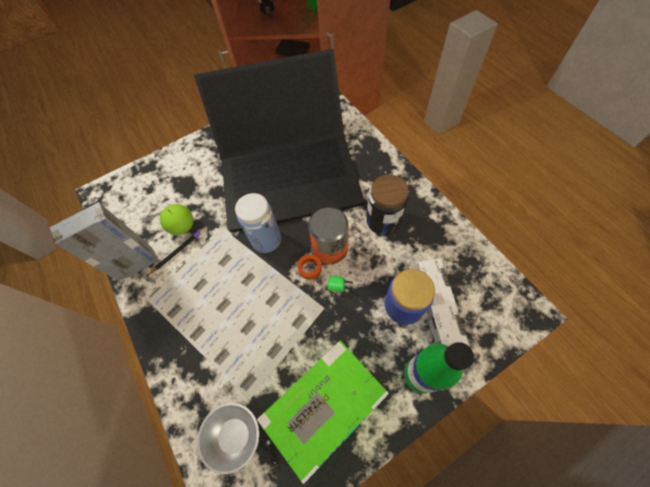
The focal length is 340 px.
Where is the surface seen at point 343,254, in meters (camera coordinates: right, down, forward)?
(0.037, 0.022, 0.686)

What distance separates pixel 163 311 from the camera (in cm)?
68.1

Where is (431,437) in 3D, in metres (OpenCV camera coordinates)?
(0.362, 0.662, 1.167)

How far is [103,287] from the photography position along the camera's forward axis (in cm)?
148.2

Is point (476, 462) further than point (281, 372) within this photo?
Yes

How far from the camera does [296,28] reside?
1561 mm

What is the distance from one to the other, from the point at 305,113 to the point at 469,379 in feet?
2.152

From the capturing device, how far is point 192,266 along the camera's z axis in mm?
722

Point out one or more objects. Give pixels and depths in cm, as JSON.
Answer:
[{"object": "box", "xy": [104, 242], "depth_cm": 61.0}, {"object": "jar", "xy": [387, 204], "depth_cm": 62.4}, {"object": "can", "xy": [329, 234], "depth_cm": 61.3}]

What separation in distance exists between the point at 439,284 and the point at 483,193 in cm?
112.8

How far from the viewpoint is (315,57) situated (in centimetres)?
75.0

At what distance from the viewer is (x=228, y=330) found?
25.85 inches

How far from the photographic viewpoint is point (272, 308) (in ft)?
2.202

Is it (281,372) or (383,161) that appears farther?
(383,161)

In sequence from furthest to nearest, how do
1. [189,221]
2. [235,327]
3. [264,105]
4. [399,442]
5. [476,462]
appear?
[476,462], [264,105], [189,221], [235,327], [399,442]

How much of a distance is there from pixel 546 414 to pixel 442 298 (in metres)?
0.919

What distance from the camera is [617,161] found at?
162.8 cm

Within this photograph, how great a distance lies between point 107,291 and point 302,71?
4.206 feet
